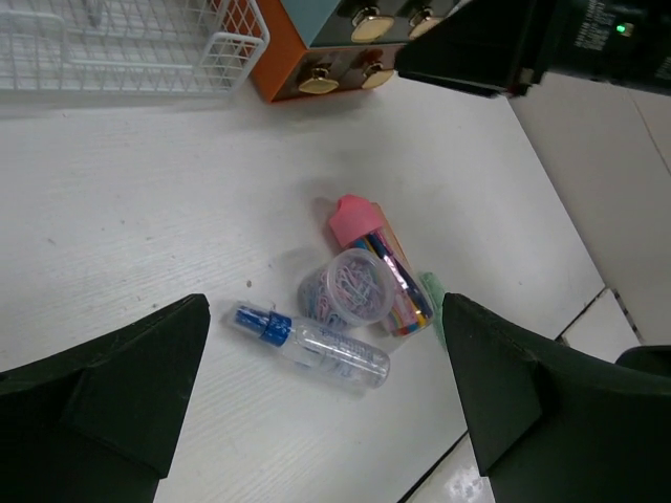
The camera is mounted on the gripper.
| the surface at (348, 45) ↔ the surface at (565, 278) distance | 455 millimeters. |
| the surface at (222, 138) ↔ the surface at (420, 178) distance | 237 millimeters. |
| the surface at (460, 186) ↔ the surface at (149, 45) distance | 373 millimeters. |
| camera distance the surface at (460, 186) minus the surface at (301, 195) | 147 millimeters. |
